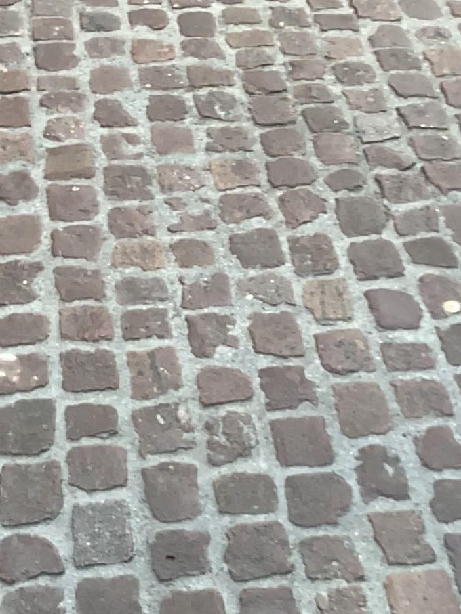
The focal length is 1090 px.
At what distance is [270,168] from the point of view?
2132 mm

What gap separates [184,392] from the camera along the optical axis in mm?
1736

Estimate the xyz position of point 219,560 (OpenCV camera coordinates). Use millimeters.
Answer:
(-15, 360, 1530)

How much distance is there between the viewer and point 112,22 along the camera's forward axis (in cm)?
245

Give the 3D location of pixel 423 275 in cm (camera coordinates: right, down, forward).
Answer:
(35, -6, 196)

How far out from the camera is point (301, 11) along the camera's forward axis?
255cm

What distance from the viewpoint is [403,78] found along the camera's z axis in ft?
7.82

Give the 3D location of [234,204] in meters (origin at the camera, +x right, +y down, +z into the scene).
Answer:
(0.01, -0.19, 2.05)

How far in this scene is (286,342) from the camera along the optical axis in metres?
1.82

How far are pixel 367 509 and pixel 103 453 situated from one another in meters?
0.41

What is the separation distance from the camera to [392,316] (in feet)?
6.16

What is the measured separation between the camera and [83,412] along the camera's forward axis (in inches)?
66.7

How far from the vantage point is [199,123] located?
2218 millimetres
